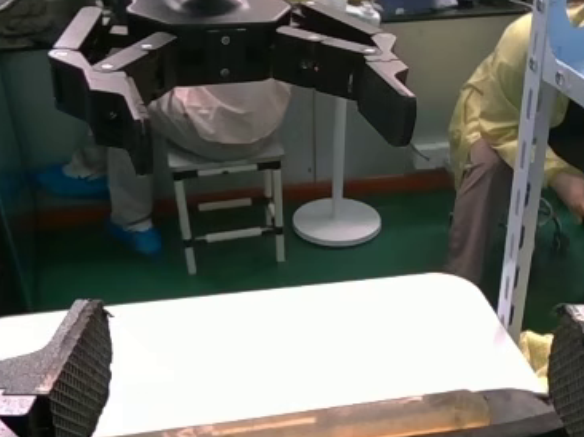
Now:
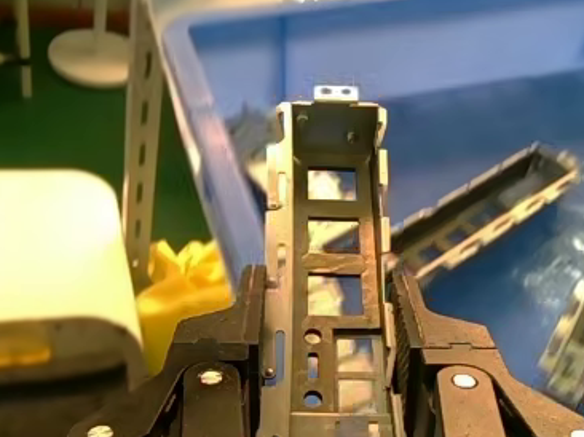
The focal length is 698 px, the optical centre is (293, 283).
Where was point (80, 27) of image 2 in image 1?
[318, 198]
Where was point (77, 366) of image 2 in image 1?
[527, 428]
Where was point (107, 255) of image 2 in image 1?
[499, 337]
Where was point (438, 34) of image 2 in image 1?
out of view
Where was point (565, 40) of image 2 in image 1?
out of view
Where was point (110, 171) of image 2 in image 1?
hidden
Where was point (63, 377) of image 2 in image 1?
out of view
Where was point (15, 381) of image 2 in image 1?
out of view
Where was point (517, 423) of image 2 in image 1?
on the gripper
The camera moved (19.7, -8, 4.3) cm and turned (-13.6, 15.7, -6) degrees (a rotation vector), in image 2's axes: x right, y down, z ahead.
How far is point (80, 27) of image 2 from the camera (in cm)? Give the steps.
Match in image 1: (318, 198)
Lens distortion: small
With the camera's turn undone = (318, 198) rotated by (13.6, -15.7, 6) degrees = (138, 9)
Disparity in x = 138 − 80 = 58 px
Pixels from centre = 138 − 293 = -155 px
Depth = (focal length × move right − pixels from centre × move ahead) ÷ disparity = (698 × 19.7 − (-155) × 4.3) ÷ 58 = (13750.6 − (-666.5)) ÷ 58 = 14417.1 ÷ 58 = 248.6 cm
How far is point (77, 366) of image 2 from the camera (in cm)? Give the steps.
Match in image 1: (527, 428)
Lens distortion: small
With the camera's turn undone = (527, 428) rotated by (13.6, -15.7, 6) degrees = (318, 269)
Disparity in x = 318 − 77 = 241 px
Pixels from centre = 318 − 293 = 25 px
Depth = (focal length × move right − pixels from centre × move ahead) ÷ disparity = (698 × 19.7 − 25 × 4.3) ÷ 241 = (13750.6 − 107.5) ÷ 241 = 13643.1 ÷ 241 = 56.6 cm
